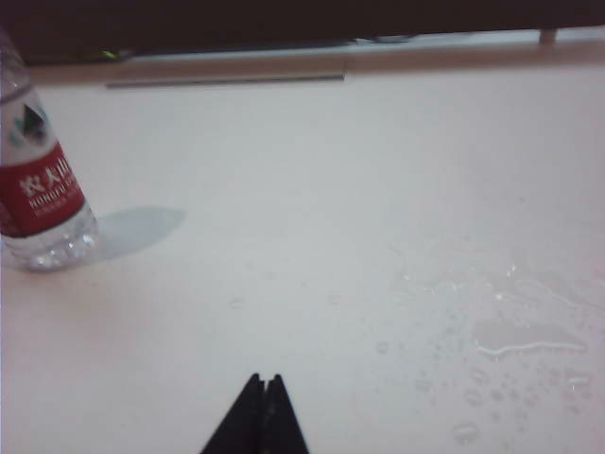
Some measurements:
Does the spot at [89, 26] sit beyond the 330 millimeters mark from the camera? yes
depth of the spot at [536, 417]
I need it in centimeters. 21.3 centimeters or so.
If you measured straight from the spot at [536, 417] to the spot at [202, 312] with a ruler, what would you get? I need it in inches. They're about 7.9 inches apart.
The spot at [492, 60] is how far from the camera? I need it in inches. The camera is 25.5 inches from the spot at [492, 60].
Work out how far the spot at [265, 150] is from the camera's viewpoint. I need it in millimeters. Estimated at 467 millimeters.
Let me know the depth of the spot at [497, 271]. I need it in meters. About 0.293 meters.
